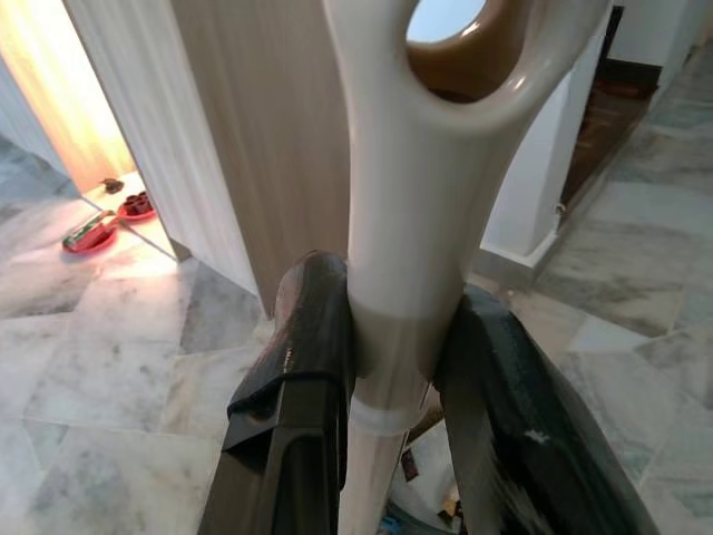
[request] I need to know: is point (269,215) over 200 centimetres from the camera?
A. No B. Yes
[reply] A
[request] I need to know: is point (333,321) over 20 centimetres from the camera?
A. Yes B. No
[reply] B
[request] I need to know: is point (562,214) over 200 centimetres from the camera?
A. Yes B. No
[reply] B
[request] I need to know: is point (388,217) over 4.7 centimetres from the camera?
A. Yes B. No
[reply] A
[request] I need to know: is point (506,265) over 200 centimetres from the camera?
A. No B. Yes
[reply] A
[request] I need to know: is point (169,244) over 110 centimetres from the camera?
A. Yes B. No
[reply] A
